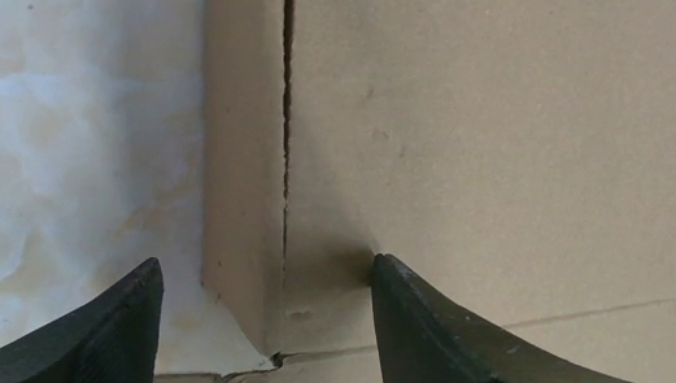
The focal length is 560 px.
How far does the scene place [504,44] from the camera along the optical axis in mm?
175

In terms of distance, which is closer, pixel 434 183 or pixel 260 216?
pixel 260 216

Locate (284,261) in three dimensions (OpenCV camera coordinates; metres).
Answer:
(-0.015, 0.019, 0.149)

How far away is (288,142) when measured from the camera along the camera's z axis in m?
0.146

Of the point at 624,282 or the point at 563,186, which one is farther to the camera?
the point at 624,282

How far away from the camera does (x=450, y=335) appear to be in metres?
0.095

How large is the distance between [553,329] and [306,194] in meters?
0.107

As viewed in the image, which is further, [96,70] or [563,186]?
[563,186]

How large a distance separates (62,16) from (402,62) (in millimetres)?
101

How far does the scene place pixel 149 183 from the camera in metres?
0.180

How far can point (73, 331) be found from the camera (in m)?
0.088

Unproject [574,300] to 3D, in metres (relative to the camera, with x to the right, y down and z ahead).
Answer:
(0.081, 0.038, 0.205)

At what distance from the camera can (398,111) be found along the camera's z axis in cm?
16.0

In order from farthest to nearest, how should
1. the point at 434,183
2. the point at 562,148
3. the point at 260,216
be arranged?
1. the point at 562,148
2. the point at 434,183
3. the point at 260,216

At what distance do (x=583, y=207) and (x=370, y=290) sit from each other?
0.286 ft

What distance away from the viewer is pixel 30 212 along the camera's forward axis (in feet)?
0.536

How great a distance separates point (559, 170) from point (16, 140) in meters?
0.173

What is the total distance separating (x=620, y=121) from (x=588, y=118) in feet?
0.056

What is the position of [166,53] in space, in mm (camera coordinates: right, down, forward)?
(-55, -44, 176)

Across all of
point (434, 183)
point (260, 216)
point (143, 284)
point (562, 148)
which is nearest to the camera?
point (143, 284)

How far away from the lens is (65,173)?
0.167 metres

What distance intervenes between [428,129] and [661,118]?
0.105m

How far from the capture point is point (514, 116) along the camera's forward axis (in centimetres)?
18.1
